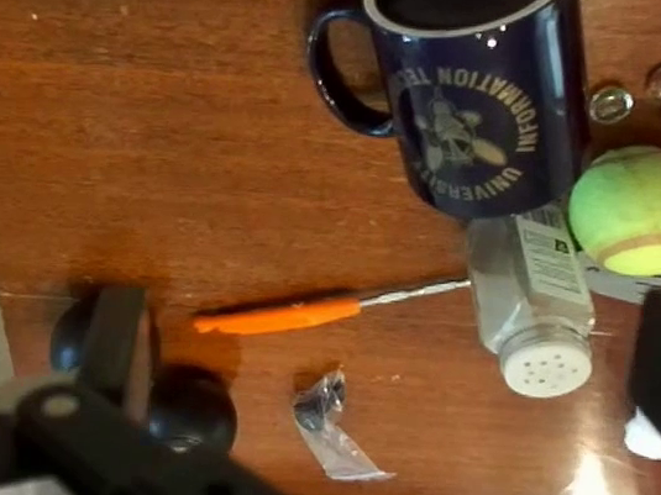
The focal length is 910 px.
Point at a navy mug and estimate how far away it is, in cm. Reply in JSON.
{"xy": [491, 98], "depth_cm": 34.6}
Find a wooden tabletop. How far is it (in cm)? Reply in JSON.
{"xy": [171, 109], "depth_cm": 46.0}
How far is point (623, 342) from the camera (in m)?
0.562
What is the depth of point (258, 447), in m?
0.673
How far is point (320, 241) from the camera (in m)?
0.518
